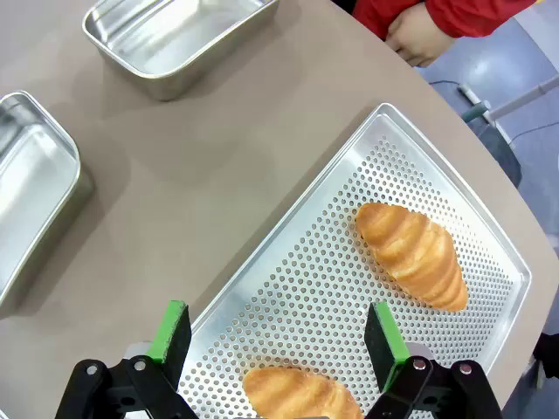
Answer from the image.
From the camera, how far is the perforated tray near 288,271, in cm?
Roughly 26.5 cm from the viewpoint.
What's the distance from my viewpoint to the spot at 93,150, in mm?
That's 245 mm.
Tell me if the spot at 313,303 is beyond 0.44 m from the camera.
Nope
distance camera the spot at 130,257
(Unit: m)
0.240 m, roughly.
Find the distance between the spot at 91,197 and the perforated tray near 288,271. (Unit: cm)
approx 18.3 cm
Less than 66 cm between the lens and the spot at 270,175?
Yep
